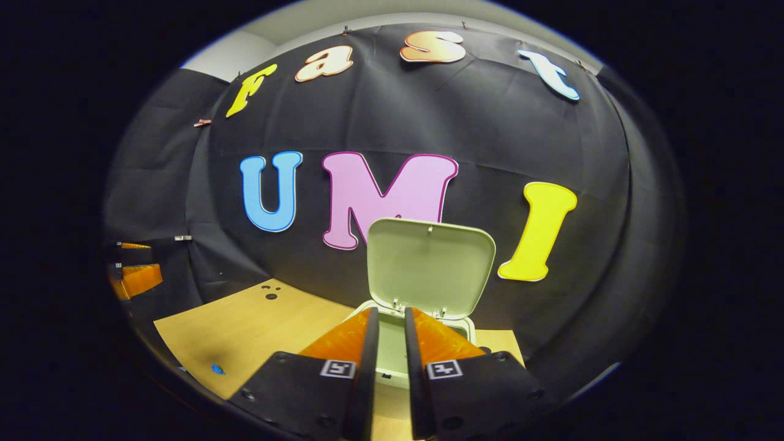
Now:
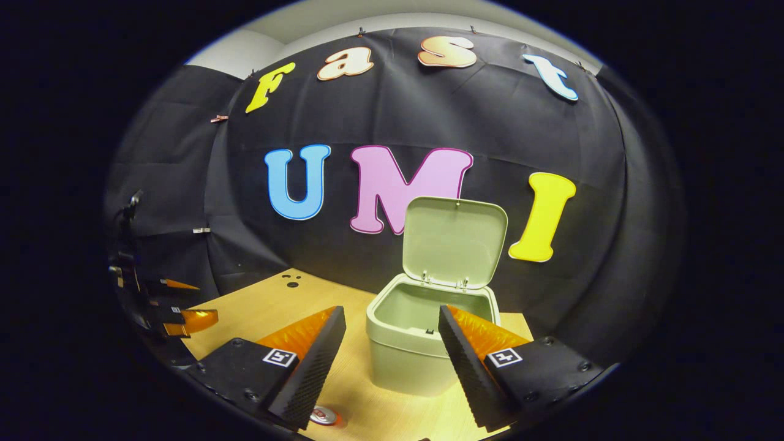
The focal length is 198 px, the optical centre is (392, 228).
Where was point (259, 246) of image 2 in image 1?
[239, 255]
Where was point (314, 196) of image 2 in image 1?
[286, 208]
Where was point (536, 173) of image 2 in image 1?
[532, 182]
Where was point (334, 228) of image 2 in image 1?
[310, 241]
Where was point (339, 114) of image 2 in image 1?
[313, 117]
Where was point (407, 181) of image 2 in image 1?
[382, 193]
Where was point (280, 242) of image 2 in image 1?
[259, 252]
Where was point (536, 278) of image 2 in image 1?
[527, 297]
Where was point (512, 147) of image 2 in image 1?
[505, 153]
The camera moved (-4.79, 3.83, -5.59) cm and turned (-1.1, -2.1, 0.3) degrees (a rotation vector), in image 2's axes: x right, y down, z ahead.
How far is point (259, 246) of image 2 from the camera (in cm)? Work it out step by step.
In image 1: (239, 255)
Lens distortion: too large to triangulate
Depth: about 82.6 cm
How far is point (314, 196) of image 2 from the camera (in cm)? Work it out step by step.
In image 1: (286, 208)
Lens distortion: too large to triangulate
Depth: about 62.9 cm
